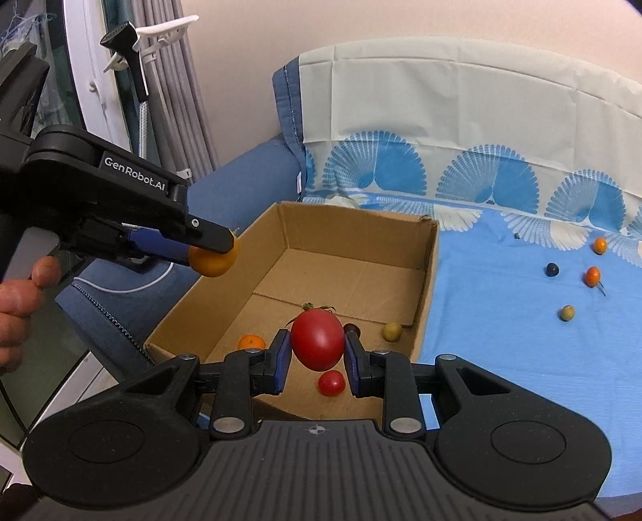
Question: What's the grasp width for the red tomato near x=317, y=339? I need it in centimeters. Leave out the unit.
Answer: 2.3

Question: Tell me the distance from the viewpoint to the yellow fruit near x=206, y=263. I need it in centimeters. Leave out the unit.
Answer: 19.9

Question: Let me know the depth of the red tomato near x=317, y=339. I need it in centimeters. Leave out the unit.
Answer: 12.1

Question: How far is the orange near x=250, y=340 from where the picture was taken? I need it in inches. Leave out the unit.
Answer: 14.7

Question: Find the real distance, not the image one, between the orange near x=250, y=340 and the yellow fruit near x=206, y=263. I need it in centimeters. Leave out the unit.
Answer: 20.0

